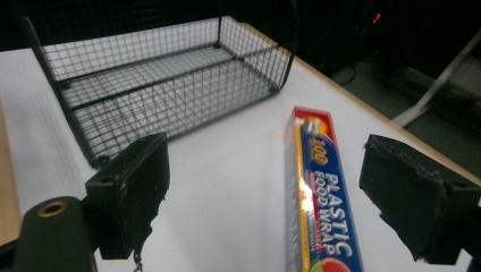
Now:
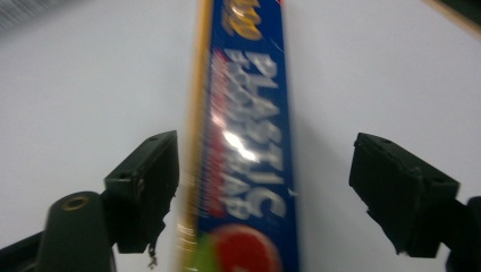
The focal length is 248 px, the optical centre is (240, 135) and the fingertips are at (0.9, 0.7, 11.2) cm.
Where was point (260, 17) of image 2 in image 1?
[326, 150]
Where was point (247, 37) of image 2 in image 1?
[321, 161]
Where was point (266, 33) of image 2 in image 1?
[330, 159]
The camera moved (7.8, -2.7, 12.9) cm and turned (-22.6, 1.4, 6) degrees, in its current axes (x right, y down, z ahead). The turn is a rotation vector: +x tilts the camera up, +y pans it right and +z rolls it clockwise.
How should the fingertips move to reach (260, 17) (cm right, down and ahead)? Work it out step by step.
In image 1: (326, 150)
Lens distortion: small
Without the rotation = (326, 150) rotated by (22.6, -1.4, -6) degrees = (320, 40)
Shift in x = 320 - 260 = 60 px
Pixels from centre = 320 - 240 = 80 px
Depth = (focal length * move right - pixels from centre * move ahead) / shift = (248 * 7.8 - 80 * 12.9) / 60 = (1934.4 - 1032) / 60 = 902.4 / 60 = 15.0 cm
Right of the camera = (x - centre x) * depth / focal length = (260 - 240) * 15.0 / 248 = 1.2 cm
Down from the camera = (y - centre y) * depth / focal length = (17 - 135) * 15.0 / 248 = -7.1 cm
Offset = (right, down, depth) - fingertips = (1.2, -7.1, 15.0) - (0.9, 0.7, 11.2) = (0.3, -7.8, 3.8) cm
Between the fingers? no
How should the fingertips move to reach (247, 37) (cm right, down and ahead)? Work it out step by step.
In image 1: (321, 161)
Lens distortion: small
Without the rotation = (321, 161) rotated by (22.6, -1.4, -6) degrees = (315, 52)
Shift in x = 315 - 247 = 68 px
Pixels from centre = 315 - 240 = 75 px
Depth = (focal length * move right - pixels from centre * move ahead) / shift = (248 * 7.8 - 75 * 12.9) / 68 = (1934.4 - 967.5) / 68 = 966.9 / 68 = 14.2 cm
Right of the camera = (x - centre x) * depth / focal length = (247 - 240) * 14.2 / 248 = 0.4 cm
Down from the camera = (y - centre y) * depth / focal length = (37 - 135) * 14.2 / 248 = -5.6 cm
Offset = (right, down, depth) - fingertips = (0.4, -5.6, 14.2) - (0.9, 0.7, 11.2) = (-0.5, -6.3, 3.0) cm
Between the fingers? no
